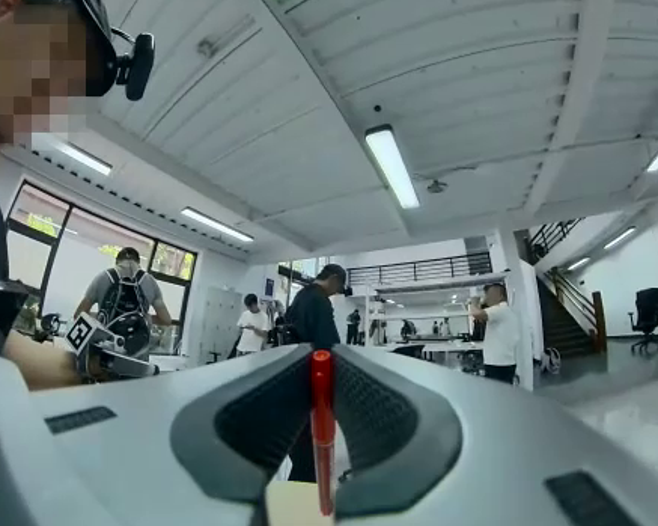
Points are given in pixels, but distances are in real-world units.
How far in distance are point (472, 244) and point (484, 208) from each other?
19.724ft

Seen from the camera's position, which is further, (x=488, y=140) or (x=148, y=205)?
(x=148, y=205)

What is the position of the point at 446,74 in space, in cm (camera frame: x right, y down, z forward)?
(83.6, -126.7, 115.1)

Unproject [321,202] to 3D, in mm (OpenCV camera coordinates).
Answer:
(-96, -781, 2875)

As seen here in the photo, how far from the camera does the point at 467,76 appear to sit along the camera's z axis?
1.130m

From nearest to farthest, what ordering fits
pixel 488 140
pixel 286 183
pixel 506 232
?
1. pixel 488 140
2. pixel 286 183
3. pixel 506 232

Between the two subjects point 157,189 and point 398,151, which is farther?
point 157,189

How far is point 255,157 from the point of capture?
207.0cm

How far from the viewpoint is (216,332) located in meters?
3.934

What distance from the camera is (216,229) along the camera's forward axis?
3.935 meters

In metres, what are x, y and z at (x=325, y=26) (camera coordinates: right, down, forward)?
(-0.005, -1.366, 0.906)

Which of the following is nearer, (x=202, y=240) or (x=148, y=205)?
(x=148, y=205)

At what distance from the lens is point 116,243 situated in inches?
118.62

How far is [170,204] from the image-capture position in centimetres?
299.5

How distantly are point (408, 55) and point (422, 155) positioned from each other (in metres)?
1.053

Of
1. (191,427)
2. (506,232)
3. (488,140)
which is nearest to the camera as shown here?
(191,427)

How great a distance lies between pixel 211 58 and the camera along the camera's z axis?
40.88 inches

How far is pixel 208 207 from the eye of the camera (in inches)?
117.93

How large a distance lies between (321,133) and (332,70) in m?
0.602

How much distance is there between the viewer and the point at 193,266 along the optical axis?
435.5 centimetres

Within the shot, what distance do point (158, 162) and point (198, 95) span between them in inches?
38.94

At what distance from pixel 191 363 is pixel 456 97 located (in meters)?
5.093

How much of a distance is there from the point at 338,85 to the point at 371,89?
24.4 cm
